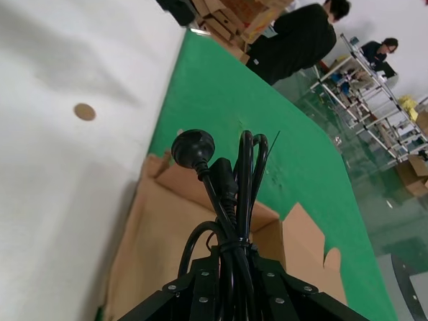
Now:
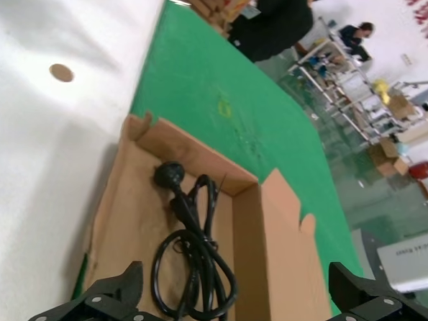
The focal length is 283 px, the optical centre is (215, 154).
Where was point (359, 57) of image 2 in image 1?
[383, 73]
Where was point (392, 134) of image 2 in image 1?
[422, 151]
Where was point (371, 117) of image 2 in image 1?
[398, 134]
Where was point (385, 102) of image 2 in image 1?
[413, 118]
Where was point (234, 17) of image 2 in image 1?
[254, 39]
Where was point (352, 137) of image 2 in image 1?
[378, 154]
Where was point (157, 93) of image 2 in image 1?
[177, 126]
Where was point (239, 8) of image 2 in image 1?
[259, 30]
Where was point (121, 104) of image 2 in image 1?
[142, 139]
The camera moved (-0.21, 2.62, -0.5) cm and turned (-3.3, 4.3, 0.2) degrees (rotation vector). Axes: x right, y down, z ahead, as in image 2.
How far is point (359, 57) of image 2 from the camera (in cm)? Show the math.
Same point in image 1: (383, 73)
Lens distortion: small
Corrected for the turn = (383, 73) rotated by (3.3, -4.3, -0.2) degrees = (358, 58)
Parallax in x = 358 - 359 = -1 px, too small to triangulate
Depth ≈ 443.1 cm
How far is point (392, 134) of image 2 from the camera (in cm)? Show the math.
Same point in image 1: (422, 151)
Lens distortion: small
Corrected for the turn = (422, 151) rotated by (3.3, -4.3, -0.2) degrees = (391, 135)
Parallax in x = 391 - 392 = -1 px, too small to triangulate
Depth ≈ 519.3 cm
